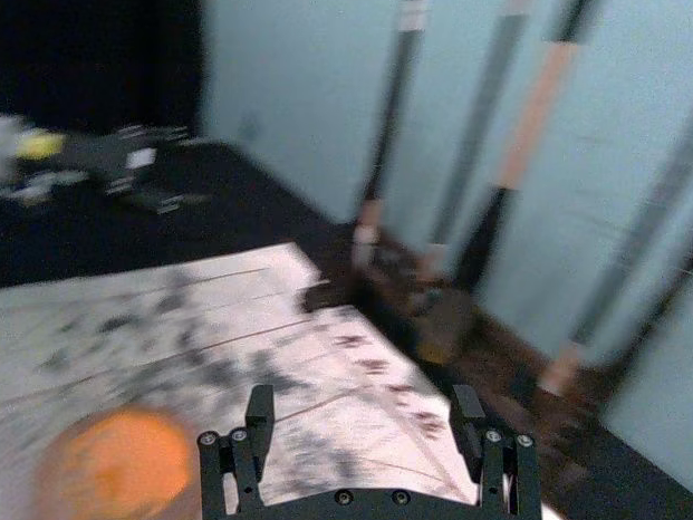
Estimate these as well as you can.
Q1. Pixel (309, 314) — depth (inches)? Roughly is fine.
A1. 18 inches

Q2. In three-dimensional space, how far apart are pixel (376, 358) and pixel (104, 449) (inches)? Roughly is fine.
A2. 9 inches

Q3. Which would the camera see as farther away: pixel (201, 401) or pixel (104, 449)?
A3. pixel (201, 401)

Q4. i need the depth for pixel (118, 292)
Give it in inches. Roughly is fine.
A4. 17 inches

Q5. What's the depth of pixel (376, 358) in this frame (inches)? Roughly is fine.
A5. 16 inches

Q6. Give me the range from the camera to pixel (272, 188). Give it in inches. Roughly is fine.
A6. 28 inches

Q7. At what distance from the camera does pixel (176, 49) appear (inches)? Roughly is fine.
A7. 34 inches

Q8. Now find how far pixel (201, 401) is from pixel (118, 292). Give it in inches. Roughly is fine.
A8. 6 inches

